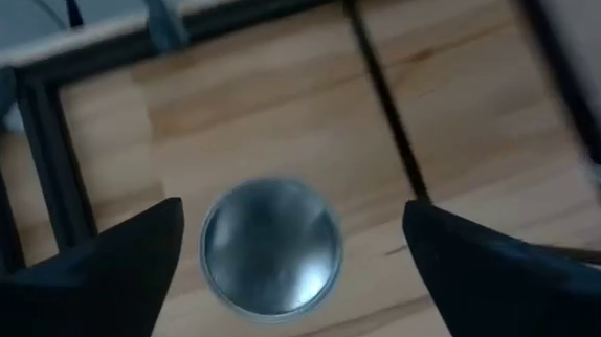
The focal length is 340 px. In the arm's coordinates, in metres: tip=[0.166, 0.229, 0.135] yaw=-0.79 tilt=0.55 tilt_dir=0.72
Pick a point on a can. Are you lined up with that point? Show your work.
Can: at (269, 242)
Spot straight below the gripper: (287, 221)
Offset right in the picture ≈ -0.008 m
Offset up in the picture ≈ -0.010 m
Picture right, in the arm's axes = (cos(yaw), sin(yaw)) = (cos(-0.79), sin(-0.79)) = (0.704, -0.710)
Picture up, in the arm's axes = (-sin(yaw), cos(yaw)) = (0.710, 0.704)
Move = offset right * picture right + offset up * picture up = -0.008 * (0.704, -0.710) + (-0.010) * (0.710, 0.704) = (-0.013, -0.001) m
Goal = tip + move = (0.166, 0.229) + (-0.013, -0.001) = (0.153, 0.228) m
Length of the move = sqrt((-0.013)^2 + (-0.001)^2) = 0.013 m
Lined up (within 0.02 m)? 0.013 < 0.02, so yes
